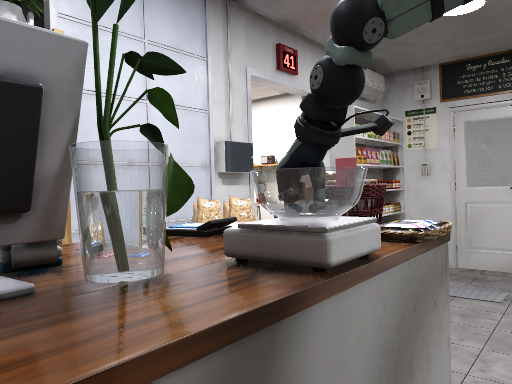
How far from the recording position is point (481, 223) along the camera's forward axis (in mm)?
5141

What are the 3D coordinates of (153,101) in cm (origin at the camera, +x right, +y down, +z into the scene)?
(-14.2, -12.6, 57.8)

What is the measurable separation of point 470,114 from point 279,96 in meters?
2.952

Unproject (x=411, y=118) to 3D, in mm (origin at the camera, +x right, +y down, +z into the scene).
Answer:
(2095, -990, 5605)

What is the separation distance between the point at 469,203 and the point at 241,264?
5.355m

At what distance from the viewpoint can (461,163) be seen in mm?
5257

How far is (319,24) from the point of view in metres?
3.935

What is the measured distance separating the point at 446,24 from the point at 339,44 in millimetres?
4196

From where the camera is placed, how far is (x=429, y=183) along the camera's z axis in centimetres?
548.7

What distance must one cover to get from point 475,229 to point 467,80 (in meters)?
1.852

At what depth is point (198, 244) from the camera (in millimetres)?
829

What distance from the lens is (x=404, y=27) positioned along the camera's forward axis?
489 millimetres

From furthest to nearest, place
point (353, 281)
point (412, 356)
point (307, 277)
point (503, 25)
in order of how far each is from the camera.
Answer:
1. point (503, 25)
2. point (412, 356)
3. point (353, 281)
4. point (307, 277)

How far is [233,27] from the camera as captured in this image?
3379 mm

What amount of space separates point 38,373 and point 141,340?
7.2 cm

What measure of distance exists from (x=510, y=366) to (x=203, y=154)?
2421mm

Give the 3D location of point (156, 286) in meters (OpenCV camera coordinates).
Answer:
(-0.116, 0.110, 0.484)

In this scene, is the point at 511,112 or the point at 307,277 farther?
the point at 511,112

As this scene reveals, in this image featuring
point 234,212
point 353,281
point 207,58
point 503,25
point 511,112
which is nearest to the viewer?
point 353,281

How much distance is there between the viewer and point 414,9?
18.81 inches

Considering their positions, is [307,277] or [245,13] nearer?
[307,277]

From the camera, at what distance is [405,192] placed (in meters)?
5.688
